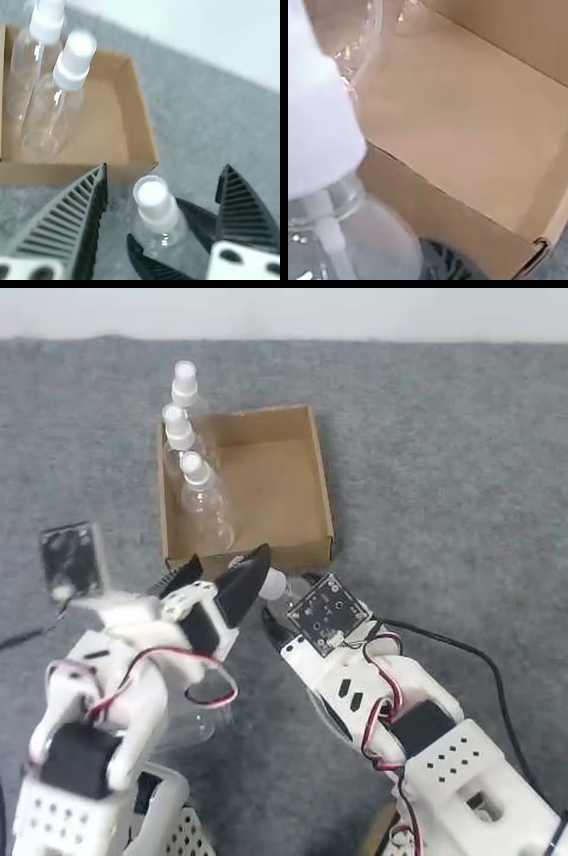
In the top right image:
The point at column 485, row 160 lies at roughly 0.27 m from the camera.
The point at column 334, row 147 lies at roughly 0.10 m from the camera.
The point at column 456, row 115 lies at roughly 0.29 m from the camera.
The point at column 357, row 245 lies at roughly 0.11 m from the camera.
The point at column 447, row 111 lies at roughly 0.29 m from the camera.
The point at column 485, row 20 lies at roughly 0.32 m from the camera.
